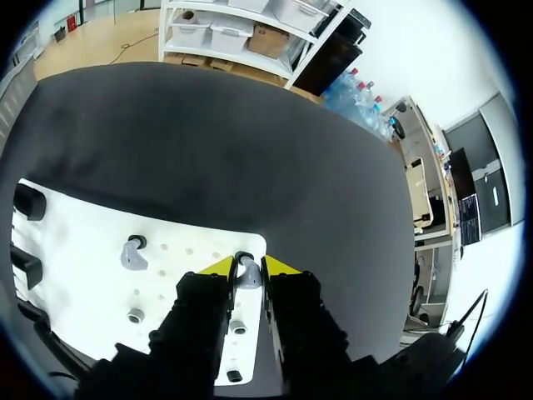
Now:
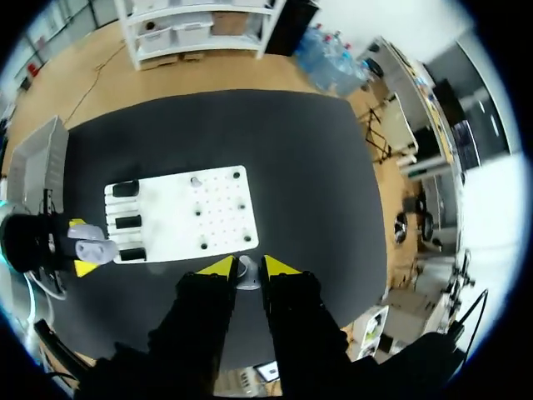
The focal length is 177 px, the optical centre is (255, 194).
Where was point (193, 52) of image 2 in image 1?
[222, 60]
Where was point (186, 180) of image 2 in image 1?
[124, 233]
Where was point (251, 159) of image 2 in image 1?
[279, 221]
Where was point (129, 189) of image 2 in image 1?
[27, 204]
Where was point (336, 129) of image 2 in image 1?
[394, 193]
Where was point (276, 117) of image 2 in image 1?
[332, 151]
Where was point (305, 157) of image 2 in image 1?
[361, 233]
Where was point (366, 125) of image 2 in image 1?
hidden
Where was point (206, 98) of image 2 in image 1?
[220, 79]
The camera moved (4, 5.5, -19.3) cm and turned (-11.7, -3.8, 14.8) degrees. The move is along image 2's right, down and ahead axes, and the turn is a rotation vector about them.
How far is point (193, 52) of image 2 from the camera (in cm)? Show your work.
Same point in image 1: (222, 60)
Lens distortion: too large to triangulate
Depth ≈ 111.9 cm
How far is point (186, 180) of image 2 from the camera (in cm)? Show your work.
Same point in image 1: (124, 233)
Lens distortion: too large to triangulate
Depth ≈ 30.8 cm
